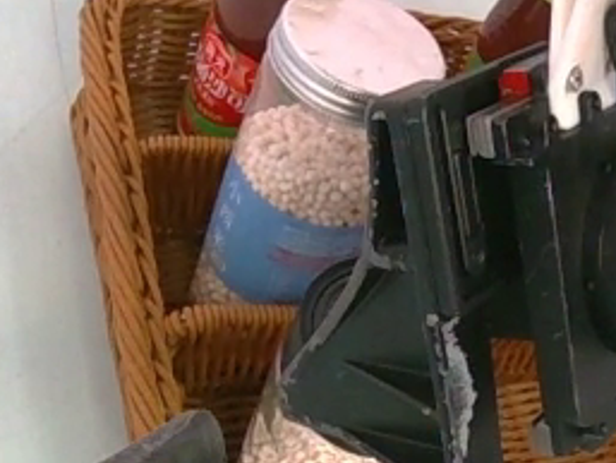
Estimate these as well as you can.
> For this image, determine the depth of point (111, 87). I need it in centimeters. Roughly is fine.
44 centimeters.
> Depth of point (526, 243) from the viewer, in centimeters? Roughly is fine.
23 centimeters.
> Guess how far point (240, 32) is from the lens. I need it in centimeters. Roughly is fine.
43 centimeters.
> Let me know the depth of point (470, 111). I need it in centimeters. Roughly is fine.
22 centimeters.
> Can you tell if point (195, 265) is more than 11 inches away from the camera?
Yes.
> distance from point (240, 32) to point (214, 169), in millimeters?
56 millimeters.
